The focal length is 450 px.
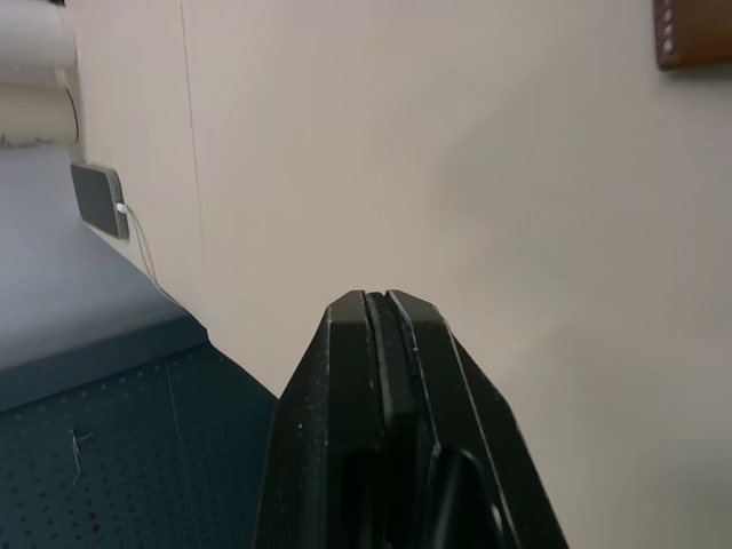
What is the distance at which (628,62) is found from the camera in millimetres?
104

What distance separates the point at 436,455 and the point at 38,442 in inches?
30.49

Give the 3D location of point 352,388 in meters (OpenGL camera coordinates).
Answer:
(-0.002, -0.015, -0.061)

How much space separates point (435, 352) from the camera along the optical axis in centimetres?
6.9

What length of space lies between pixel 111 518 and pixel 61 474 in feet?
0.397

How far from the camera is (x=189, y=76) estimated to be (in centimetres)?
30.6

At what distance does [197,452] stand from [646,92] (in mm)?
844

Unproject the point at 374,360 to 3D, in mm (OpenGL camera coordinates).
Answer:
(1, -13, -67)

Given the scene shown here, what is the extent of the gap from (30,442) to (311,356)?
754 mm

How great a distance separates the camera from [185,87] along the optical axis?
313 mm

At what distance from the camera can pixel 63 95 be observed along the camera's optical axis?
51.9 cm

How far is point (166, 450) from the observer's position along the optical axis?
2.454 feet

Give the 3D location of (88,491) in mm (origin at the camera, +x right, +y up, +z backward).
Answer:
(-425, -335, -687)

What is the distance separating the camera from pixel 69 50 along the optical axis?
48.7 cm

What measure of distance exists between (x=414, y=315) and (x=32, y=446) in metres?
0.768

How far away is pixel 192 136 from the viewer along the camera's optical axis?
32.7cm

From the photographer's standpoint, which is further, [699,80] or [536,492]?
[699,80]

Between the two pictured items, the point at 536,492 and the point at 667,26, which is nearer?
the point at 536,492

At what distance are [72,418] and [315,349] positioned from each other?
2.438 ft

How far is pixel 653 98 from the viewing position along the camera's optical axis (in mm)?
102
